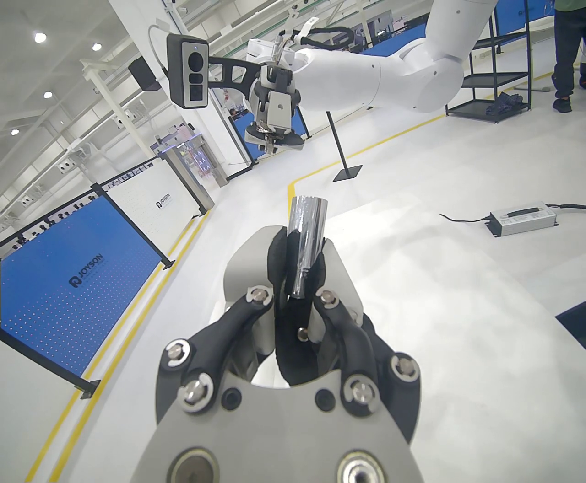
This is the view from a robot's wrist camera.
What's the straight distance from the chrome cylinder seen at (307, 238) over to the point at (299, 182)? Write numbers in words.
ten feet
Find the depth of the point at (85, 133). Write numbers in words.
sixteen feet
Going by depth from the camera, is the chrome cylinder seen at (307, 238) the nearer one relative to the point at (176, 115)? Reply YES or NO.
YES
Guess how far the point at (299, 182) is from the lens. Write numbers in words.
ten feet
